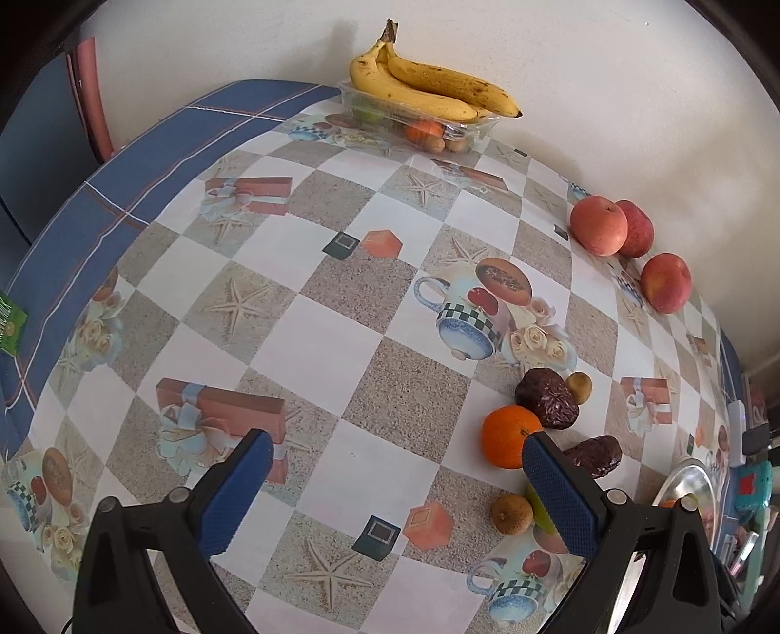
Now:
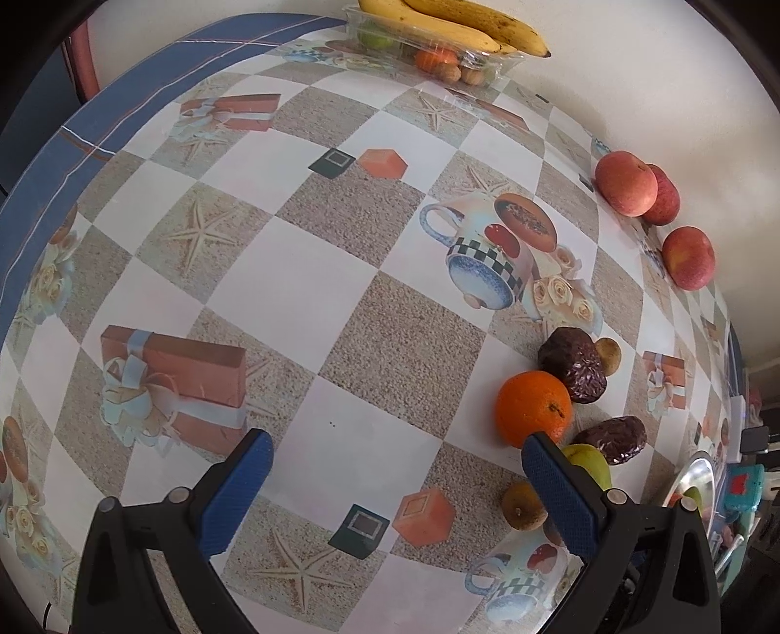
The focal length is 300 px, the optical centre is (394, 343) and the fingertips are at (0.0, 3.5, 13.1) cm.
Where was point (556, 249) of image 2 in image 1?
[531, 302]
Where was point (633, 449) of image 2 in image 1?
[609, 463]
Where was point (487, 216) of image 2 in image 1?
[470, 281]
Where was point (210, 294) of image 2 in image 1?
[252, 357]
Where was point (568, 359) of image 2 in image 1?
[536, 394]
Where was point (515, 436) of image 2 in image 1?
[497, 458]
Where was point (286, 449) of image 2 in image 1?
[318, 475]
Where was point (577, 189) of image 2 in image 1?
[552, 242]
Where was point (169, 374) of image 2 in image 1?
[221, 418]
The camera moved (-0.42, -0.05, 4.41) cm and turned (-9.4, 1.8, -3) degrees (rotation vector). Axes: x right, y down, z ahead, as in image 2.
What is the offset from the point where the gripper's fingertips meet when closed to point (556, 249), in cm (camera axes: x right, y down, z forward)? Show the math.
In image 1: (531, 302)
Lens distortion: too large to triangulate
Estimated depth: about 18.1 cm
Right of the camera: about 11.4 cm
Down from the camera: about -6.6 cm
From the fingertips = (right, down, depth) - fingertips = (11.4, -6.6, 18.1) - (0.0, 3.5, 13.1) = (11.4, -10.1, 5.0) cm
Between the fingers? no
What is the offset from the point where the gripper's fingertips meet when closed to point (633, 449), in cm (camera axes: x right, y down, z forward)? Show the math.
In image 1: (609, 463)
Lens distortion: too large to triangulate
Estimated depth: about 13.1 cm
Right of the camera: about 14.6 cm
Down from the camera: about 6.5 cm
From the fingertips = (right, down, depth) - fingertips = (14.6, 6.5, 13.1) - (0.0, 3.5, 13.1) = (14.6, 3.0, 0.0) cm
Between the fingers? no
